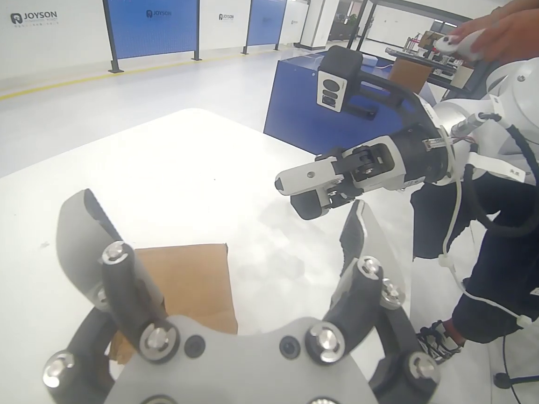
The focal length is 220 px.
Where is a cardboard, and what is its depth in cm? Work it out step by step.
Pixel: (411, 74)
Edge pixels: (393, 64), (426, 81)
Span in the image = sqrt((426 - 393)**2 + (81 - 64)**2) = 37 px
Physical span ~ 8.7 cm
Depth = focal length * physical span / span in the image = 220 * 8.7 / 37 = 51.7 cm
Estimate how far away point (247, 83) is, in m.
3.15
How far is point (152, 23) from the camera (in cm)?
285.5
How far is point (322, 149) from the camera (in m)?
0.58
